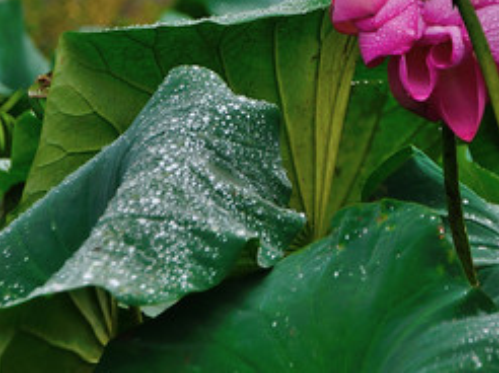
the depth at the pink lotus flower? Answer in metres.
around 1.44 m
